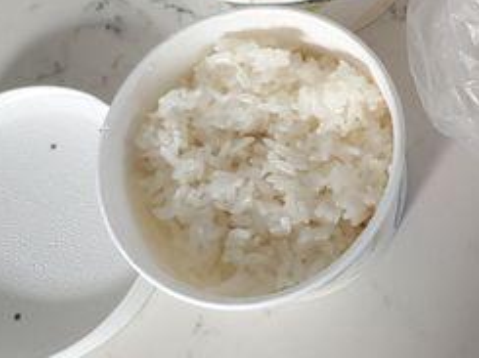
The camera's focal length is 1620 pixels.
<question>How far is the bowl of rice at x=255, y=161 from me, looking through this camera? (in mm) Return JSON.</question>
<answer>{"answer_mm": 603}</answer>
<question>Quick one: is the bowl of rice at x=255, y=161 under 200 millimeters wide? Return JSON.</question>
<answer>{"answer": true}</answer>
<question>Looking at the picture, what's the actual width of the small white container at x=169, y=75? (in mm) Return JSON.</question>
<answer>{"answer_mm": 115}</answer>
<question>Report the depth value at the small white container at x=169, y=75. (in mm) Return JSON.</question>
<answer>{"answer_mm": 617}</answer>
